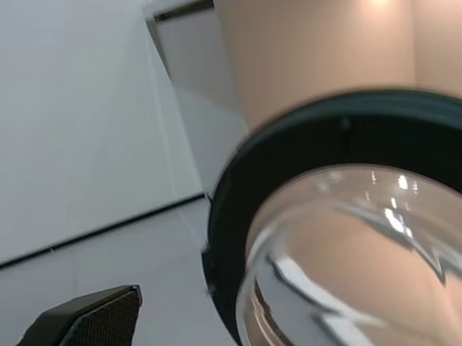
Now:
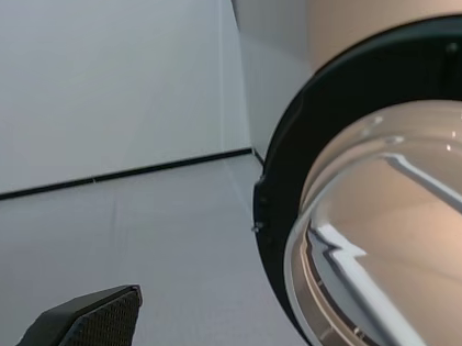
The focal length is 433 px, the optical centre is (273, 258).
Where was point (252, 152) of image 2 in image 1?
[205, 196]
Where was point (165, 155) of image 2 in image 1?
[119, 212]
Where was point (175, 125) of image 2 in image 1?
[124, 182]
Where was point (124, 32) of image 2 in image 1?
[60, 101]
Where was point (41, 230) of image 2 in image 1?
[2, 309]
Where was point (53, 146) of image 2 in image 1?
[4, 222]
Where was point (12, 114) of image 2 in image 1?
out of view
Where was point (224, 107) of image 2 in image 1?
[170, 157]
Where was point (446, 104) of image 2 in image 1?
[353, 170]
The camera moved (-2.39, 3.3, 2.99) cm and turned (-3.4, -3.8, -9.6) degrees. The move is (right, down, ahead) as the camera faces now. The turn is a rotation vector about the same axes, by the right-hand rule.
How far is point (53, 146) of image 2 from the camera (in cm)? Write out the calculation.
Match in image 1: (4, 222)
Lens distortion: too large to triangulate
Depth ~ 161.0 cm
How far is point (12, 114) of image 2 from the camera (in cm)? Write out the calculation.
Match in image 1: out of view, so can't triangulate
Depth ~ 150.7 cm
